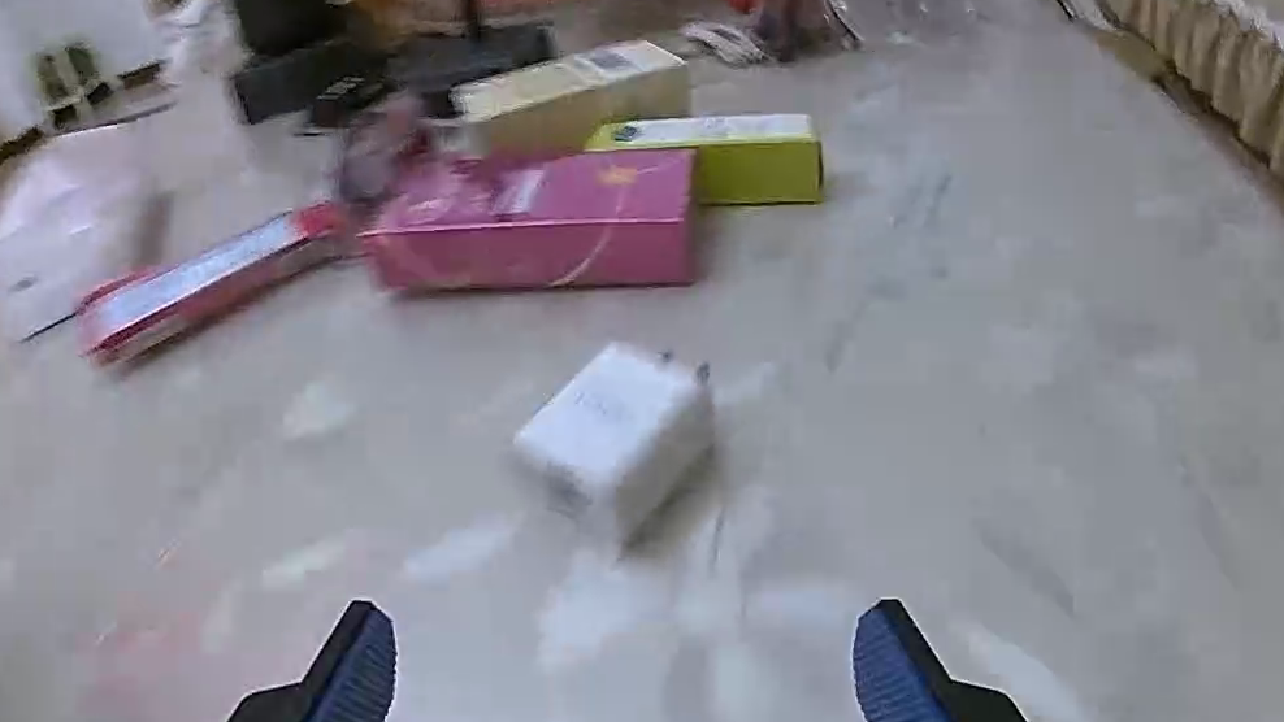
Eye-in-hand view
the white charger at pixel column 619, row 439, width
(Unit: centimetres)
4.8
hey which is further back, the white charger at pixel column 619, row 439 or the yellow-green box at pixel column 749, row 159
yellow-green box
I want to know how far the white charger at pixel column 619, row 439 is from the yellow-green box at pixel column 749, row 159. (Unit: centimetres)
16.4
